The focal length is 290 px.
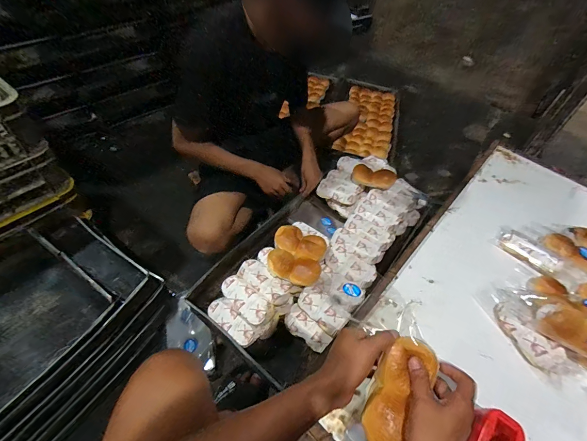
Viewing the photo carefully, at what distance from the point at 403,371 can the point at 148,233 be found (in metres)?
0.964

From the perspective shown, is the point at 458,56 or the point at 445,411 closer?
the point at 445,411

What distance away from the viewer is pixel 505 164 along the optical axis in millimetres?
1056

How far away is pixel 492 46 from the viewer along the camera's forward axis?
192.5cm

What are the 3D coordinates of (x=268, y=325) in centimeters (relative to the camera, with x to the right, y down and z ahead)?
(-5.9, 25.3, 70.9)

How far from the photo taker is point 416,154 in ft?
5.255

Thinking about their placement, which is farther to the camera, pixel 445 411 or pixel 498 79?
pixel 498 79

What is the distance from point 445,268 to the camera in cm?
76.5

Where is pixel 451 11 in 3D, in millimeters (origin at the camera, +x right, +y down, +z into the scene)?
(1048, -1391, 1953)

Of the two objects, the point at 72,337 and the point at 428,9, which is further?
the point at 428,9

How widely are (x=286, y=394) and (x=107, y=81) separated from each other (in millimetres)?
1255

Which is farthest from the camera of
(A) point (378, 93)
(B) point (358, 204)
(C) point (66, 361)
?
(A) point (378, 93)

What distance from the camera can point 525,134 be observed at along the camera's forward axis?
174.6cm

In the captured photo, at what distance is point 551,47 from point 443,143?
814mm

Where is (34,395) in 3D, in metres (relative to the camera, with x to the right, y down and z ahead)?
(-0.467, 0.315, 0.529)

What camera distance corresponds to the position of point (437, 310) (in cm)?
68.1

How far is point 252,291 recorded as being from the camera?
0.693 metres

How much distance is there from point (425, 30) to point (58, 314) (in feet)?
8.350

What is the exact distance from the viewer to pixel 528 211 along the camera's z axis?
3.010ft

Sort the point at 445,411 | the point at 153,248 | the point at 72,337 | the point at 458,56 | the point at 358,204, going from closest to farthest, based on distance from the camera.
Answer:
the point at 445,411
the point at 72,337
the point at 358,204
the point at 153,248
the point at 458,56

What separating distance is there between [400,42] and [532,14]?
762 mm

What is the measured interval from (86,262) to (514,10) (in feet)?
8.354

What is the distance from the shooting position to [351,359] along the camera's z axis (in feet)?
1.206
